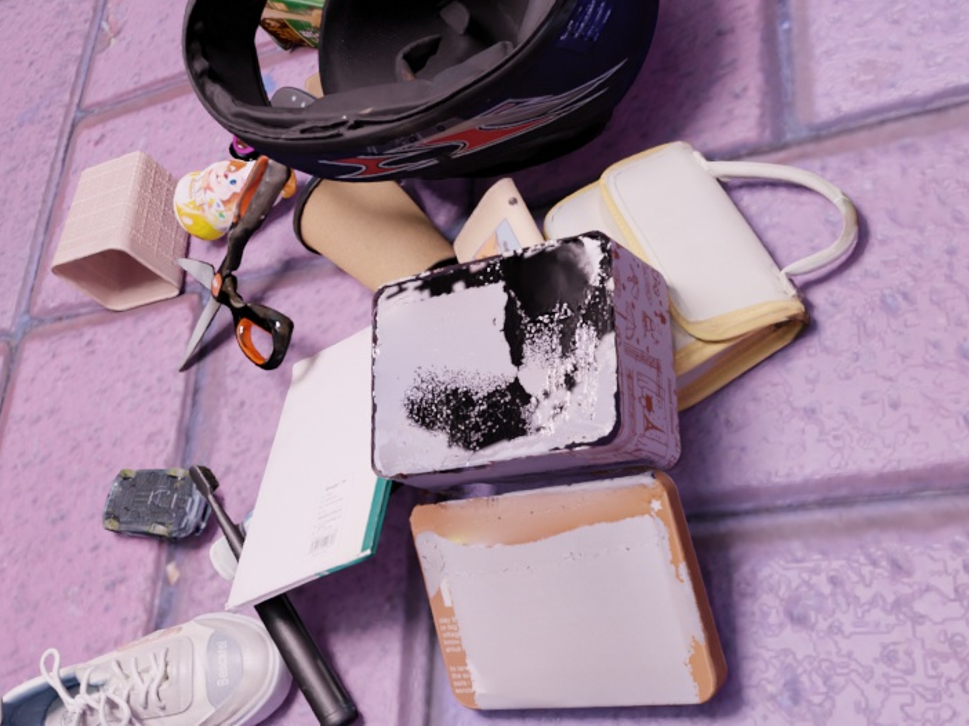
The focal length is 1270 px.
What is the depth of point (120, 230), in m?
1.10
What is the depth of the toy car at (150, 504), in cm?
100.8
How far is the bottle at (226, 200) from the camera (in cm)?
109.7
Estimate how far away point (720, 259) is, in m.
0.79
